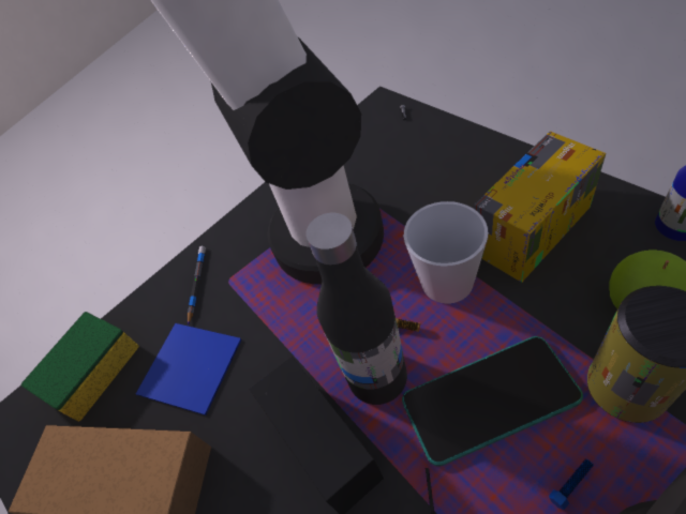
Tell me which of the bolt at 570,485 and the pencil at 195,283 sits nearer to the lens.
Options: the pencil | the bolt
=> the bolt
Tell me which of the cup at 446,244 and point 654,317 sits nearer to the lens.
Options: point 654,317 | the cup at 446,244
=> point 654,317
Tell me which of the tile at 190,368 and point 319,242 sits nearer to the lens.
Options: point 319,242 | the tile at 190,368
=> point 319,242
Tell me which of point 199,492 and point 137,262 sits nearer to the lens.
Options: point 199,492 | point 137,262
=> point 199,492
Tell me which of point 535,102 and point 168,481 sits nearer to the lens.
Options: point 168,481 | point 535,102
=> point 168,481
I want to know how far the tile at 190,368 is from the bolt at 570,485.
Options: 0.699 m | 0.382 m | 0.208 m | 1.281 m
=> 0.382 m
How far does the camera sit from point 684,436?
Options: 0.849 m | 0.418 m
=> 0.418 m
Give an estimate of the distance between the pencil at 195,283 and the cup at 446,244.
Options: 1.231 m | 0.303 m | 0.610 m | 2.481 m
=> 0.303 m
